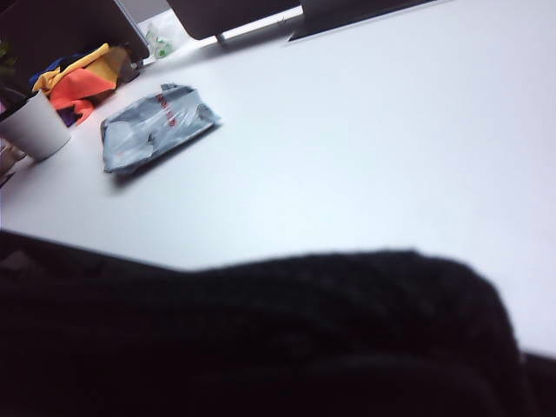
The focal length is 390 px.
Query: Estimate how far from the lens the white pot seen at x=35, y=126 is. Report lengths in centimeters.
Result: That's 108.1 cm.
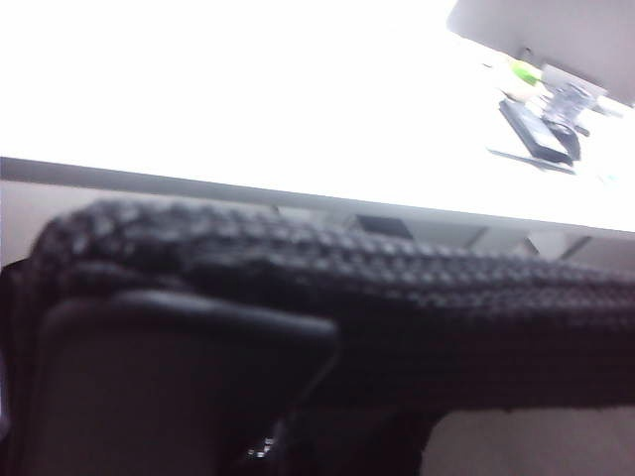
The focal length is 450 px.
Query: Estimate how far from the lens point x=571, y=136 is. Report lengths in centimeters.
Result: That's 99.8 cm.
